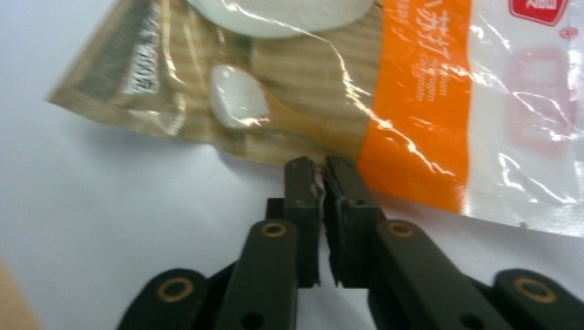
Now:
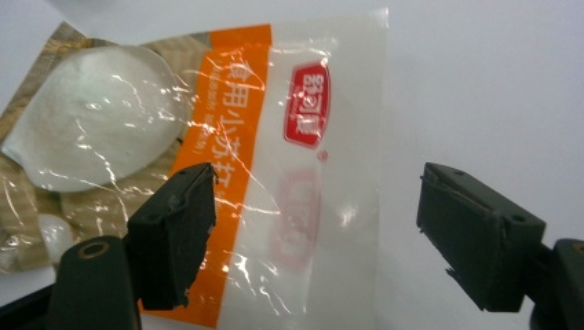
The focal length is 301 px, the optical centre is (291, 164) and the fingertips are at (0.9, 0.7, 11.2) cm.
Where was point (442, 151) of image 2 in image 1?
out of view
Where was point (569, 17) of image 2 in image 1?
out of view
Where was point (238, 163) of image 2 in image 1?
[449, 38]
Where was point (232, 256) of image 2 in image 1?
[467, 136]
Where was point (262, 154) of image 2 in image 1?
[483, 29]
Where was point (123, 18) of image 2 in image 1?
out of view
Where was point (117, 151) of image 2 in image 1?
[316, 1]
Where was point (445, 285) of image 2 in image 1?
out of view
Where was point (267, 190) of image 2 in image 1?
[493, 69]
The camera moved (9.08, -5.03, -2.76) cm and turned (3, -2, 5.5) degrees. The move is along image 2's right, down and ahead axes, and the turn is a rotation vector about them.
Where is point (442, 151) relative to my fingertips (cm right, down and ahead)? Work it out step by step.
Match in image 1: out of view, so can't triangulate
Estimated depth ≈ 16.6 cm
Right of the camera = (x - centre x) * depth / focal length = (442 - 291) * 16.6 / 301 = 8.3 cm
Down from the camera = (y - centre y) * depth / focal length = (151 - 164) * 16.6 / 301 = -0.7 cm
Offset = (right, down, depth) - fingertips = (8.3, -0.7, 16.6) - (0.9, 0.7, 11.2) = (7.4, -1.4, 5.4) cm
If I closed now, would that point be between the fingertips? no
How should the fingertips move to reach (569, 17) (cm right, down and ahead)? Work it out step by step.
Match in image 1: out of view, so can't triangulate
Estimated depth ≈ 18.5 cm
Right of the camera = (x - centre x) * depth / focal length = (569 - 291) * 18.5 / 301 = 17.1 cm
Down from the camera = (y - centre y) * depth / focal length = (17 - 164) * 18.5 / 301 = -9.0 cm
Offset = (right, down, depth) - fingertips = (17.1, -9.0, 18.5) - (0.9, 0.7, 11.2) = (16.2, -9.7, 7.3) cm
If I closed now, would that point be between the fingertips? no
